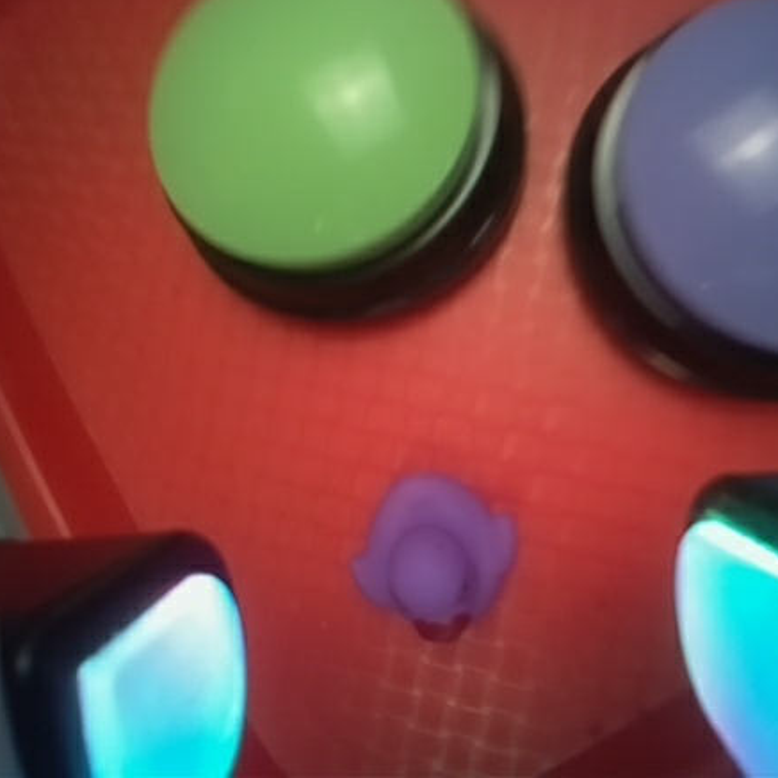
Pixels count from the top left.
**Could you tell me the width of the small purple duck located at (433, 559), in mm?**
32 mm

